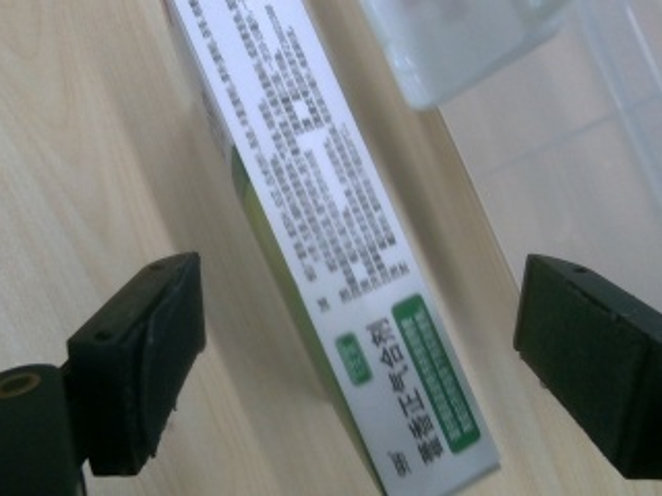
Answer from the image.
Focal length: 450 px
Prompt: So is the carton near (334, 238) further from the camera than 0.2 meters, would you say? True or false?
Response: false

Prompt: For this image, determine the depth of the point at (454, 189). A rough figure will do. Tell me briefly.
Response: Roughly 0.21 meters from the viewpoint.

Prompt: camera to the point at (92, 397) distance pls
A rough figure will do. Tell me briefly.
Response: It's 0.06 meters away.

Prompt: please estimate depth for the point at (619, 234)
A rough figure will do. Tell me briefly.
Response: I'd say 0.22 meters.

